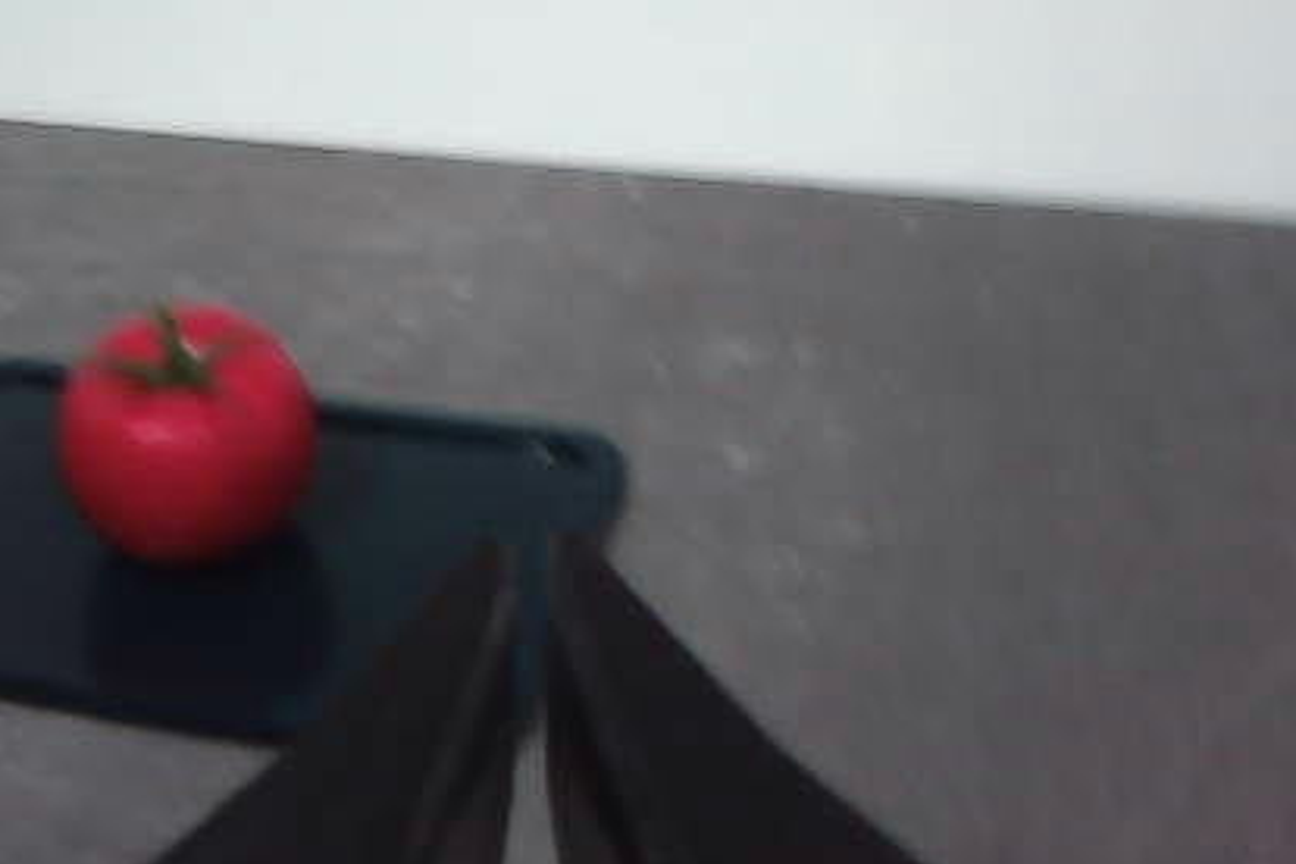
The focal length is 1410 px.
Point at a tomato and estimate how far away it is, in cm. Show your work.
Position in the image: (189, 417)
Opposite edges: (61, 433), (314, 433)
Span in the image = 314 − 61 = 253 px
Physical span ≈ 7.4 cm
Depth = focal length × physical span ÷ span in the image = 1410 × 7.4 ÷ 253 = 41.2 cm
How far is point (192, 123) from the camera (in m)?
0.807
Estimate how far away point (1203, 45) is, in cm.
65.7
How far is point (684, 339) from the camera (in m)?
0.574
